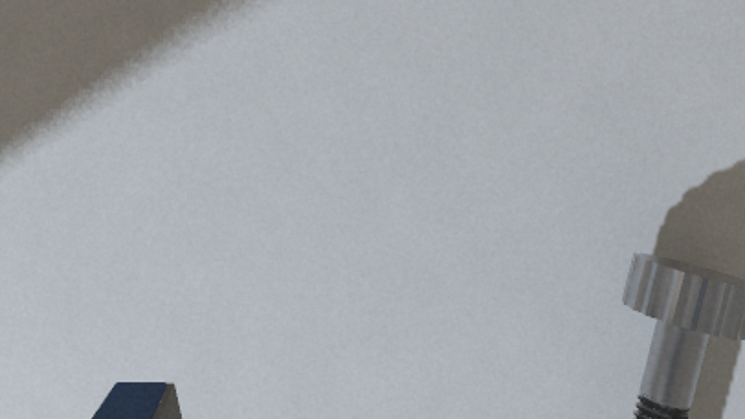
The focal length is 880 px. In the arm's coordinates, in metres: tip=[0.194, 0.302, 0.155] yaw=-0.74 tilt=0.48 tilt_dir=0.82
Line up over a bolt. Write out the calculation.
Bolt: at (678, 351)
Spot straight below the gripper: (477, 279)
Offset right in the image ~ 0.058 m
Offset up in the image ~ -0.017 m
Image right, in the arm's axes = (cos(yaw), sin(yaw)) = (cos(-0.74), sin(-0.74)) = (0.738, -0.674)
Image up, in the arm's axes = (-sin(yaw), cos(yaw)) = (0.674, 0.738)
Move = offset right * image right + offset up * image up = 0.058 * (0.738, -0.674) + (-0.017) * (0.674, 0.738) = (0.031, -0.052) m
Target = tip + move = (0.194, 0.302) + (0.031, -0.052) = (0.225, 0.250) m
Distance to move = sqrt(0.031**2 + (-0.052)**2) = 0.061 m
Lined up before the move (within 0.02 m)? 0.061 >= 0.02, so no
